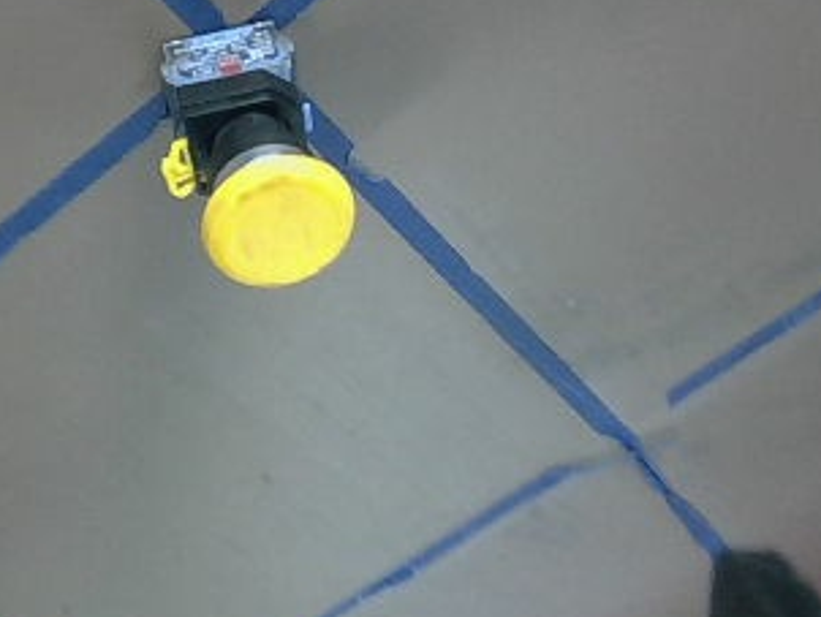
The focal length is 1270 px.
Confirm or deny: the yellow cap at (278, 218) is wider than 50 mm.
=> No
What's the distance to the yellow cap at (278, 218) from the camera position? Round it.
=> About 0.30 m
